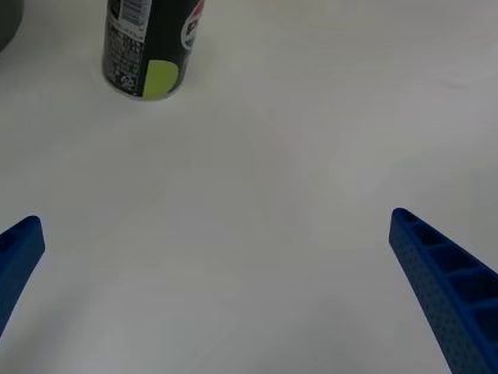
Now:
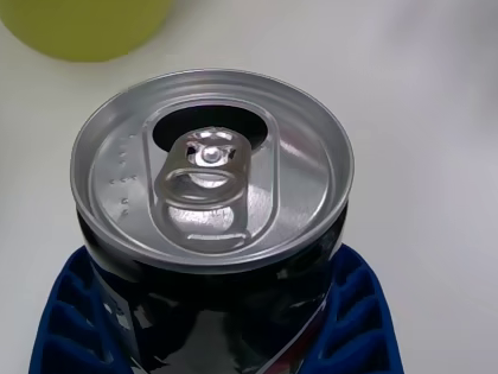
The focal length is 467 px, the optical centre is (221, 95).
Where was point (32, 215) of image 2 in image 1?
hidden
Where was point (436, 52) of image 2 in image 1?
out of view
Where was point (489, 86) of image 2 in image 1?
out of view
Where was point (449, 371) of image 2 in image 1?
out of view
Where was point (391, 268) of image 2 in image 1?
out of view
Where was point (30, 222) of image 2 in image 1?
hidden
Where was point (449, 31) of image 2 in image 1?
out of view
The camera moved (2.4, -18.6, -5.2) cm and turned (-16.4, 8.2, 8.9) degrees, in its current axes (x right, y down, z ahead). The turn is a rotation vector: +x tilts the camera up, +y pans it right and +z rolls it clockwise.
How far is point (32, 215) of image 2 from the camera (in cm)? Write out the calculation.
In image 1: hidden, so can't triangulate
Depth ≈ 32.8 cm
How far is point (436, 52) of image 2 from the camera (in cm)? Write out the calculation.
In image 1: out of view, so can't triangulate
Depth ≈ 50.7 cm
